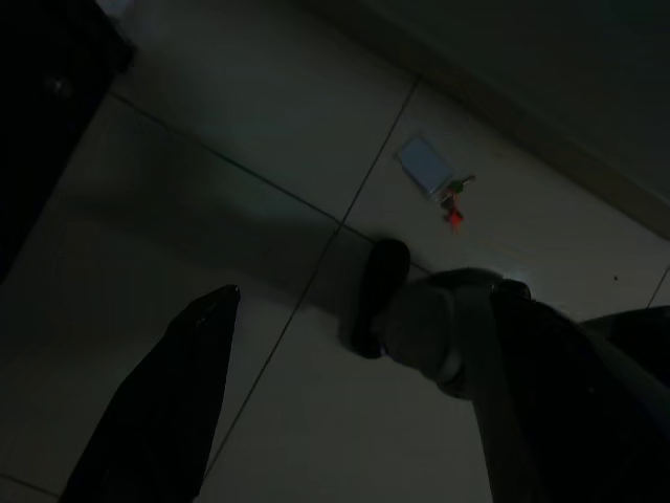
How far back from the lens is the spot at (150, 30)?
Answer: 567 millimeters
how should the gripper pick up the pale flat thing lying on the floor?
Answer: Gently, by its edges
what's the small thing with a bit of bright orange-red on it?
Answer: It looks like a small bunch of keys with an orange-red tag or charm.
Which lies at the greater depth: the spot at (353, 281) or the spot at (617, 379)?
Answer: The spot at (353, 281)
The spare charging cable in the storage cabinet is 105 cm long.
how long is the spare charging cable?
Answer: The spare charging cable is 105 cm long.
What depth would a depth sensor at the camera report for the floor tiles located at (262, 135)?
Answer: 600 millimeters
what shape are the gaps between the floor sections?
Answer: They're thin straight lines that cross each other.
